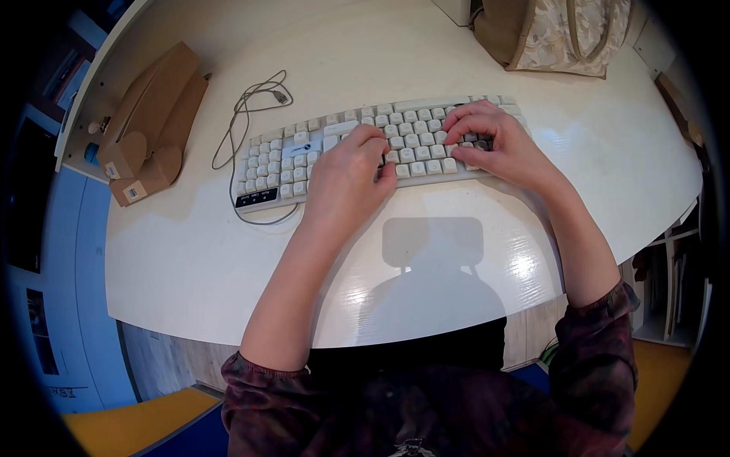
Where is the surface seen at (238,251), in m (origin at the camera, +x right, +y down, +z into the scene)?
(-0.180, 0.041, 0.311)

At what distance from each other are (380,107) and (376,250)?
7.28 inches

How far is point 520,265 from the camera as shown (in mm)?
230

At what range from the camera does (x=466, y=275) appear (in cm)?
24.4

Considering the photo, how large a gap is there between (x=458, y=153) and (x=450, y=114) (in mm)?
51

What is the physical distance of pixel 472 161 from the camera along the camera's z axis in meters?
0.225

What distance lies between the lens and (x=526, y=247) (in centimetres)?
23.3

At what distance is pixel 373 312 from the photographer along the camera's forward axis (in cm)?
25.7

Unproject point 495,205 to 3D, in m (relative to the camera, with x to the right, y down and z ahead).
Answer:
(0.165, -0.022, 0.250)

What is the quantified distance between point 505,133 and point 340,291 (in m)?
0.251

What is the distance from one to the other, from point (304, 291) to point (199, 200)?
290mm

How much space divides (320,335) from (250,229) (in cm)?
17.8

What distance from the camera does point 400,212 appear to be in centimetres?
27.4

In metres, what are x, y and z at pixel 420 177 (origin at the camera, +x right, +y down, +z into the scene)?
(0.070, -0.054, 0.260)

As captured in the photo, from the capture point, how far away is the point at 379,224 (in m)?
0.276

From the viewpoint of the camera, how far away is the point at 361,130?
0.222m

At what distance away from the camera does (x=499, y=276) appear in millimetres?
234

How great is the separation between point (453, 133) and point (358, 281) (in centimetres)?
20.3
